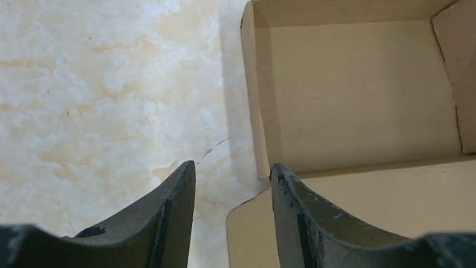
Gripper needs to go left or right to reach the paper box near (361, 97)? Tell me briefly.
The answer is right.
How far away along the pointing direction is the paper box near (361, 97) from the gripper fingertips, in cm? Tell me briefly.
About 19.5 cm along the axis.
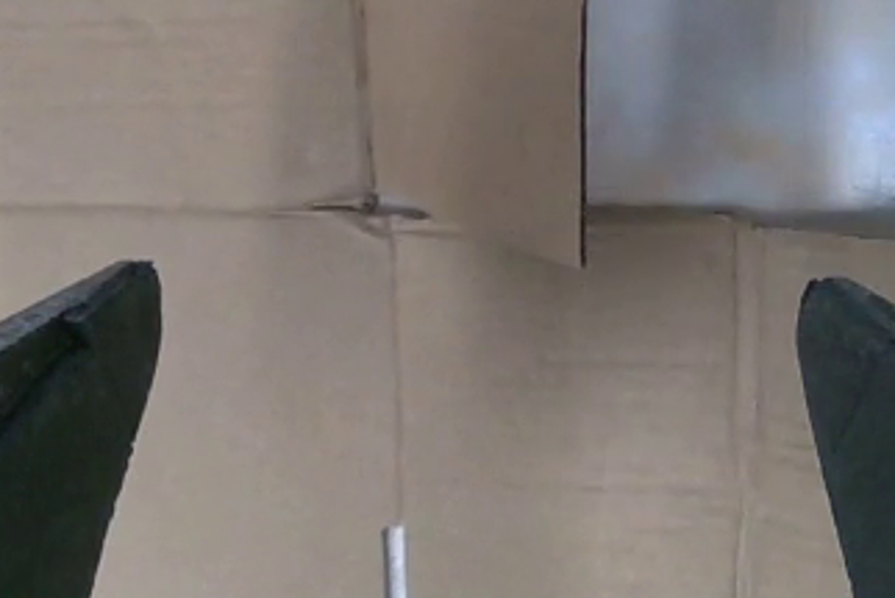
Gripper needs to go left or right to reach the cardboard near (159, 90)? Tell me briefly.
The answer is left.
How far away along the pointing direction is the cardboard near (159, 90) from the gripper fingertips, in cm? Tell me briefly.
About 5.5 cm along the axis.
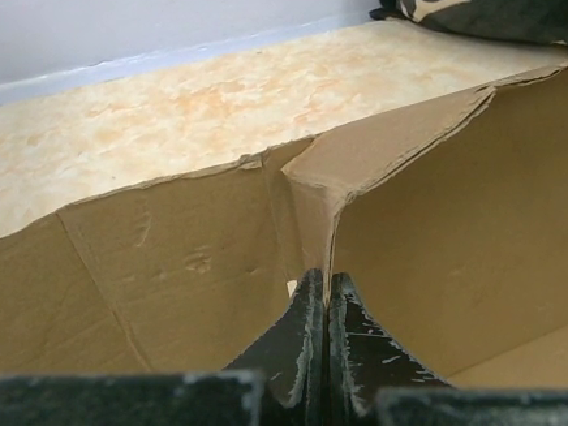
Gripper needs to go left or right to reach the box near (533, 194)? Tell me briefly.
The answer is right.
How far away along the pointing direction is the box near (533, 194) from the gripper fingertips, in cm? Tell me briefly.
About 7.1 cm along the axis.
